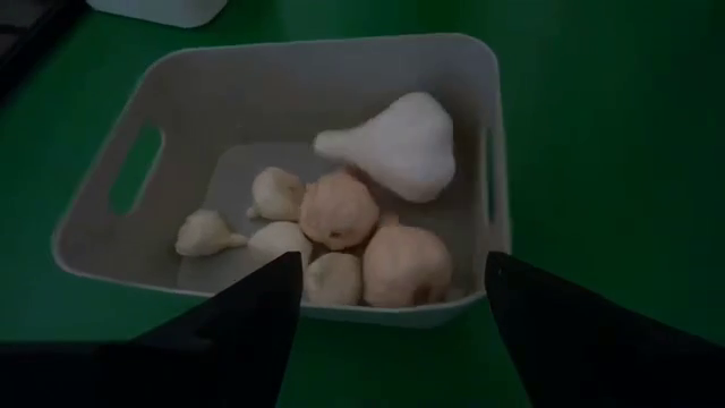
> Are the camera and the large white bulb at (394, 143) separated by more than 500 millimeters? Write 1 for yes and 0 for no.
0
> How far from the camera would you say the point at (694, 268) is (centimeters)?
19.8 centimeters
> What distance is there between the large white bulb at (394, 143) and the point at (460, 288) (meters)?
0.090 meters
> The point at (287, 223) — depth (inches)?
8.9 inches
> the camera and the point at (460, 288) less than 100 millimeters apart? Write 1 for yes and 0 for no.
0
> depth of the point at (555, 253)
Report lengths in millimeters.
214 millimeters
